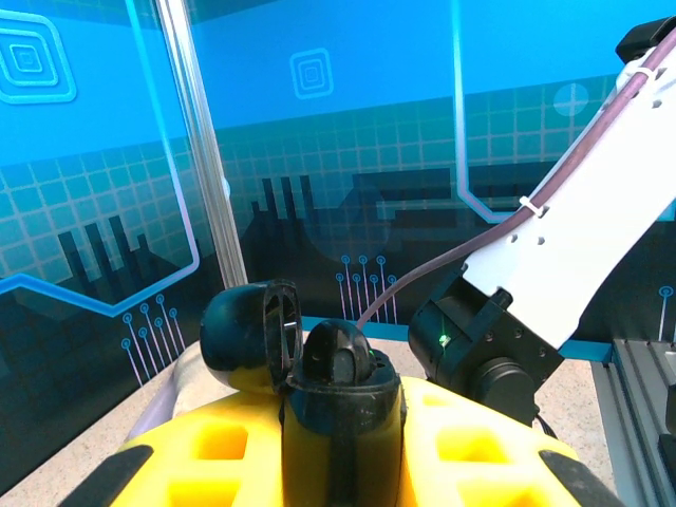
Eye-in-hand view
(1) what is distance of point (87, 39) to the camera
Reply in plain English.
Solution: It's about 632 millimetres away.
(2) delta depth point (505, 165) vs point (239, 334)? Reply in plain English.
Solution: Roughly 569 millimetres farther from the camera.
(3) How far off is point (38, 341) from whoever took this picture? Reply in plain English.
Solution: 575 millimetres from the camera.
